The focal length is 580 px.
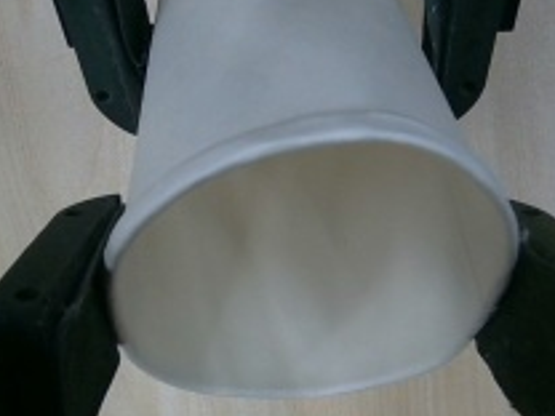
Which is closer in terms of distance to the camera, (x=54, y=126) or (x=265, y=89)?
(x=265, y=89)

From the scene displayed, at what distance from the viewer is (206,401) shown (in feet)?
0.698

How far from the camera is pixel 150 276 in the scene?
77 millimetres

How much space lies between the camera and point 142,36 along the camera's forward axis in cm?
12.3

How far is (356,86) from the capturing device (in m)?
0.068

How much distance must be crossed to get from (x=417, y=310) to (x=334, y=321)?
12 millimetres

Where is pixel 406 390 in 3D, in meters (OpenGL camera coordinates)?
(0.045, -0.063, -0.205)

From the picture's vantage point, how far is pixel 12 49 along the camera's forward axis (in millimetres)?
195

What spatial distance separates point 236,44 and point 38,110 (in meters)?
0.144

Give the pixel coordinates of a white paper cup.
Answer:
(297, 260)

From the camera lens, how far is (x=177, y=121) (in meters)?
0.073

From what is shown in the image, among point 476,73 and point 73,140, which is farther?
point 73,140

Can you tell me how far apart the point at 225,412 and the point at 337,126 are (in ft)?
0.568

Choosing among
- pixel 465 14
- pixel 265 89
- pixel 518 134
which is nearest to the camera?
pixel 265 89

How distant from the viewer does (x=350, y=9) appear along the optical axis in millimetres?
82

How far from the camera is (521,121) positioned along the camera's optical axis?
18.5 cm

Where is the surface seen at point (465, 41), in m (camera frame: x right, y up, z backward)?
(0.034, 0.030, -0.105)

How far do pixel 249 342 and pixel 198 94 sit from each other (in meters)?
0.036
